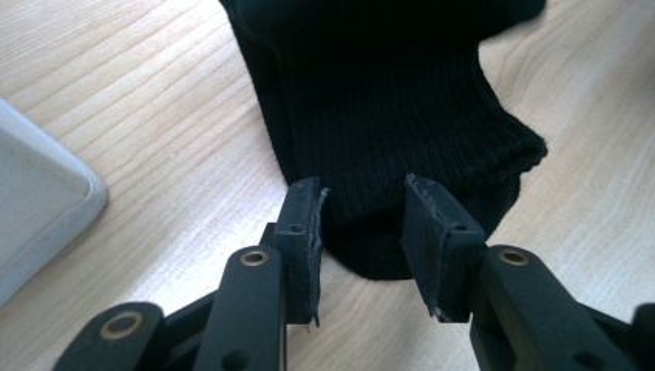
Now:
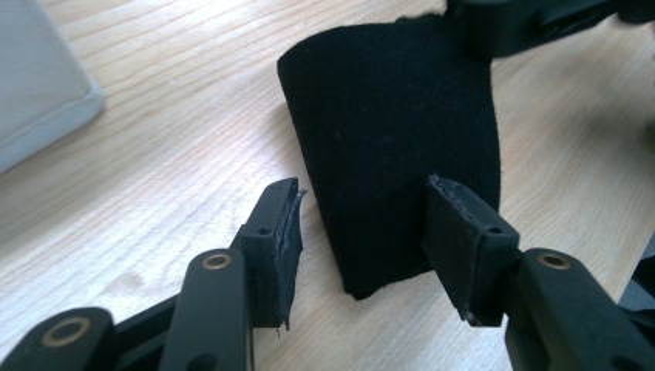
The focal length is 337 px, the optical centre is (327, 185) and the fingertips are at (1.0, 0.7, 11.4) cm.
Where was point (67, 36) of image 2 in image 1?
[67, 127]
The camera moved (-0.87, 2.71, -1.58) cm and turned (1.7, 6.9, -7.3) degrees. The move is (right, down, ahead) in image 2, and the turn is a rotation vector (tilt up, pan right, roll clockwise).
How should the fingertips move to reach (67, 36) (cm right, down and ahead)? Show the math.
Same point in image 1: (67, 127)
Lens distortion: small
Without the rotation = (67, 127) rotated by (-1.7, -6.9, 7.3) degrees = (8, 93)
Disparity in x = 8 - 67 = -59 px
Pixels from centre = 8 - 327 = -319 px
Depth = (focal length * move right - pixels from centre * move ahead) / disparity = (337 * (-0.87) - (-319) * (-1.58)) / (-59) = (-293.19 - 504.02) / (-59) = -797.21 / (-59) = 13.5 cm
Right of the camera: about -10.6 cm
Down from the camera: about -6.1 cm
Offset = (right, down, depth) - fingertips = (-10.6, -6.1, 13.5) - (1.0, 0.7, 11.4) = (-11.6, -6.8, 2.1) cm
If I closed now, would that point be between the fingertips? no
